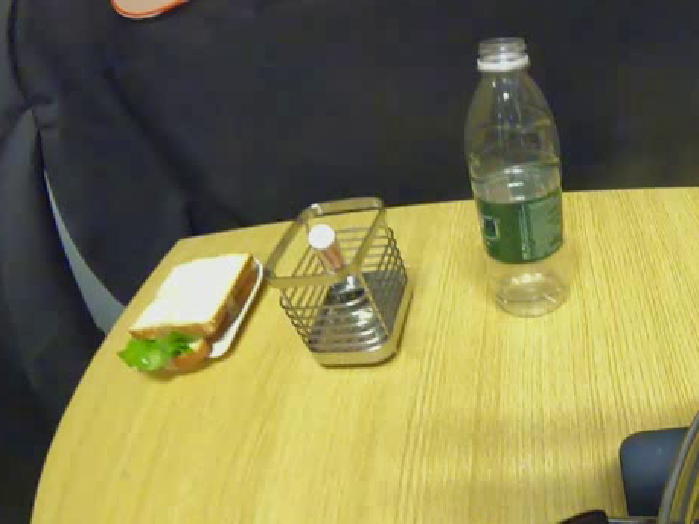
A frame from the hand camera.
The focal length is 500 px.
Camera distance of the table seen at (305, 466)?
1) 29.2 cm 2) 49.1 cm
1
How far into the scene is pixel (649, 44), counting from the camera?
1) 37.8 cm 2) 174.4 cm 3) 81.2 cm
1
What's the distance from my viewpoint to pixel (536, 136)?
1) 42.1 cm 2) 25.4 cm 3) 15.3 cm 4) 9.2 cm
2
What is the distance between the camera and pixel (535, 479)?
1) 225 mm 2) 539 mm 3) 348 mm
1
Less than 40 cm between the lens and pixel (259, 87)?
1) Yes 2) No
2
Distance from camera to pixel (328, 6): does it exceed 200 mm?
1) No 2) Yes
2
